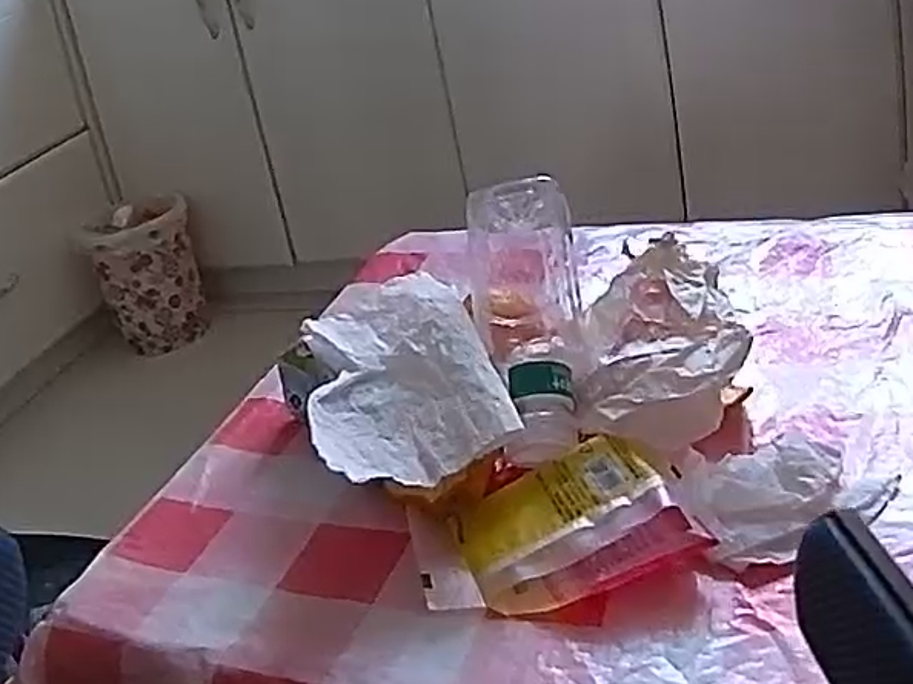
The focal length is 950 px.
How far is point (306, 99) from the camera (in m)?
1.64
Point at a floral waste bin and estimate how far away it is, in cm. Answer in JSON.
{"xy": [146, 272], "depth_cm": 168.3}
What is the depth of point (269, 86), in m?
1.65
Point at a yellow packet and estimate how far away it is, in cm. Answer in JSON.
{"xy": [571, 511], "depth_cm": 44.0}
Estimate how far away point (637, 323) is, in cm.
51.6
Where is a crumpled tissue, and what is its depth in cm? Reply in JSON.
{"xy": [763, 489], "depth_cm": 41.3}
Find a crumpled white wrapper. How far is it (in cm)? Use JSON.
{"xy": [409, 389], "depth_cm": 49.1}
